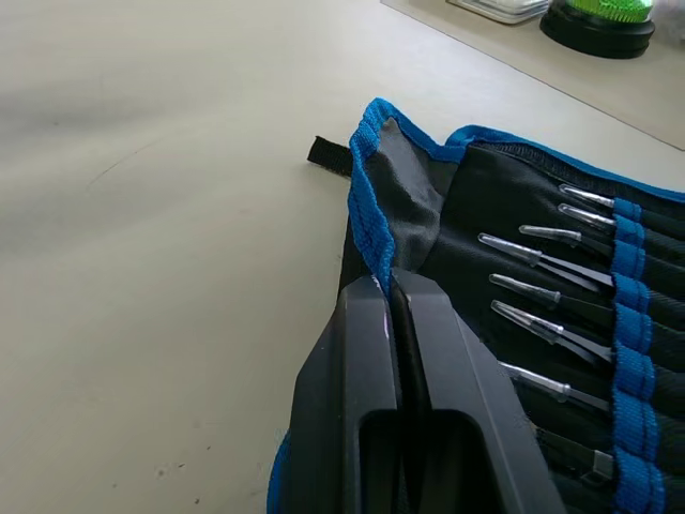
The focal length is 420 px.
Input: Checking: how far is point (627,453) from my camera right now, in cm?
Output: Roughly 10.4 cm.
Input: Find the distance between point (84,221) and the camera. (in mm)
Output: Close to 162 mm.
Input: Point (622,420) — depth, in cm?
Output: Looks like 10.9 cm.
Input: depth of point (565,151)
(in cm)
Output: 21.0 cm or so.
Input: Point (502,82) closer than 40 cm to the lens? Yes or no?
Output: Yes
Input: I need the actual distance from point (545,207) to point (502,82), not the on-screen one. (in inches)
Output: About 5.7 in, straight-line.
